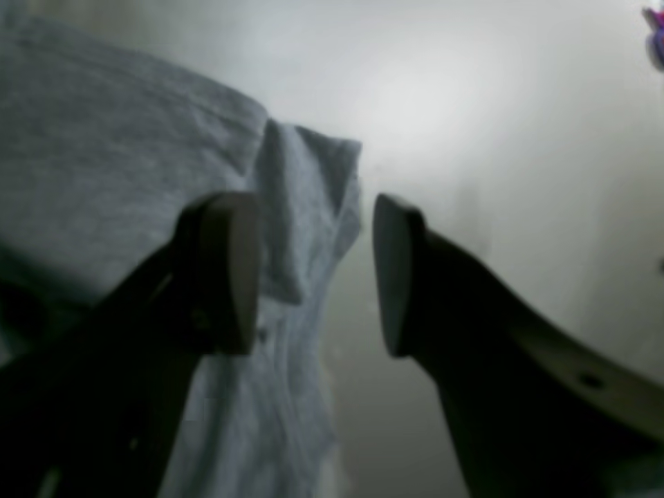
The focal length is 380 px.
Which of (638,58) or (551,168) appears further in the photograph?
(638,58)

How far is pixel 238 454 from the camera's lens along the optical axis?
0.21 meters

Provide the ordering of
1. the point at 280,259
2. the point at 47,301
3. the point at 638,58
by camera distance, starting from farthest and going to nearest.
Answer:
the point at 638,58 > the point at 280,259 > the point at 47,301

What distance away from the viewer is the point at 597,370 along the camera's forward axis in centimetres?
5.7

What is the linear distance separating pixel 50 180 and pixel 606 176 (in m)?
0.54

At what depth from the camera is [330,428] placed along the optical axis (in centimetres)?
24.4

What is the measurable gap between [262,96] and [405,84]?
0.13 metres

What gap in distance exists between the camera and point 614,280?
0.44 metres

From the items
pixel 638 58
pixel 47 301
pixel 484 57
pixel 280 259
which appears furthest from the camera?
pixel 638 58

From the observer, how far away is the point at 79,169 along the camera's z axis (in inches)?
7.31

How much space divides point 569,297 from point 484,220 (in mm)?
141

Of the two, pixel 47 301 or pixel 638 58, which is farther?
pixel 638 58

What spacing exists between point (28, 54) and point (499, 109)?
0.36 metres

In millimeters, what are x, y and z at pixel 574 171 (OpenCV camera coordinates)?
(264, -84, 424)

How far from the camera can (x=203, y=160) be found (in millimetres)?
219

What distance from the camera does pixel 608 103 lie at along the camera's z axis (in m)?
0.48

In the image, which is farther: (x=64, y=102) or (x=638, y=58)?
(x=638, y=58)

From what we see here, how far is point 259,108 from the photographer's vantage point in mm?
241

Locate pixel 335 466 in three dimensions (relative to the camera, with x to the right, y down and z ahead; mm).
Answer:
(2, 140, 243)

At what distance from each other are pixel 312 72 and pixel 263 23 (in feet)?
0.14

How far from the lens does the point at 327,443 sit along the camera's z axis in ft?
0.79

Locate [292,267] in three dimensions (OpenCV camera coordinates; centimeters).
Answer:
(-2.5, 1.2, 23.8)

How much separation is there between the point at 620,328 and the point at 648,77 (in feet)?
1.21
